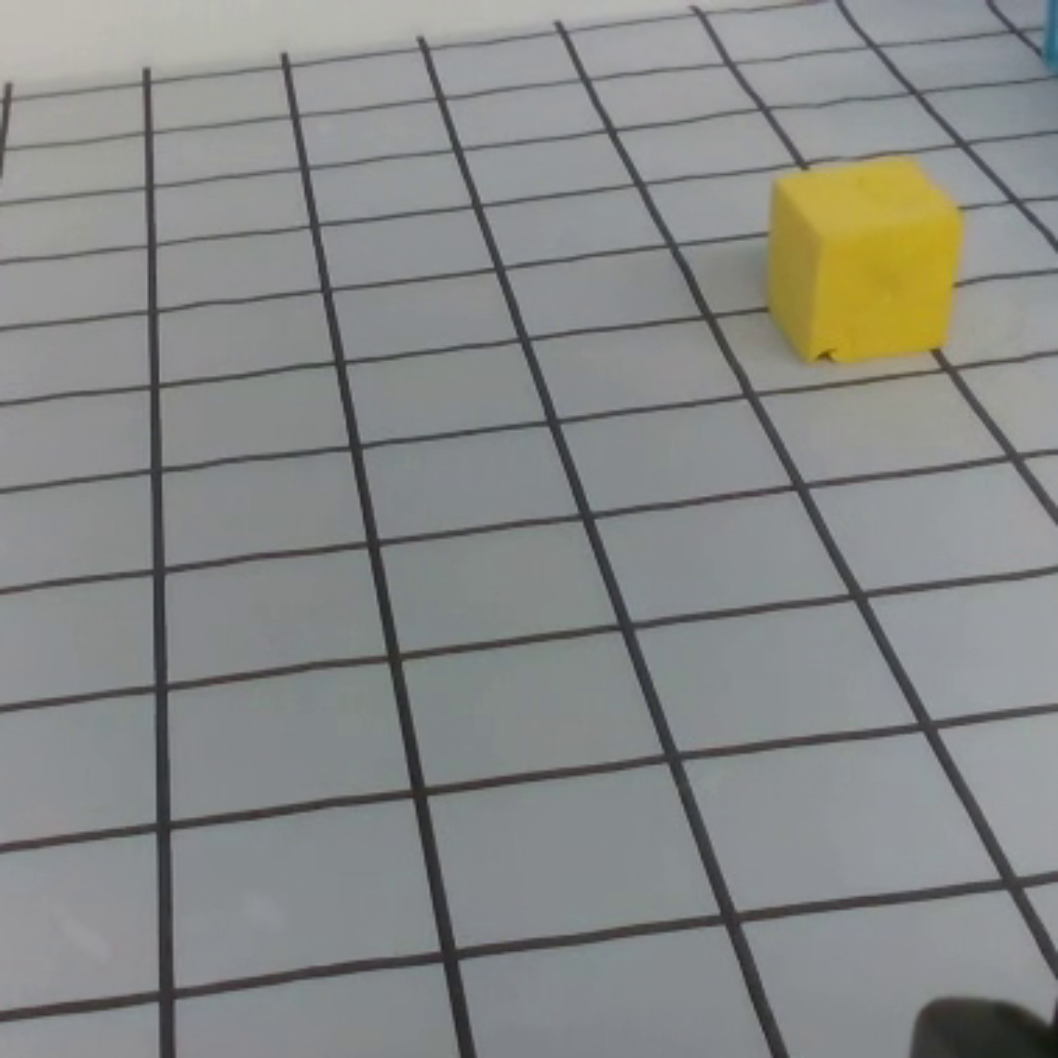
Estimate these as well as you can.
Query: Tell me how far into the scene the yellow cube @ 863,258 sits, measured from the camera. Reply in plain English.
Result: The distance between the lens and the yellow cube @ 863,258 is 43.0 centimeters.
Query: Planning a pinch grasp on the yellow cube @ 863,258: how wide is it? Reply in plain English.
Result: The yellow cube @ 863,258 has a width of 5.0 centimeters.
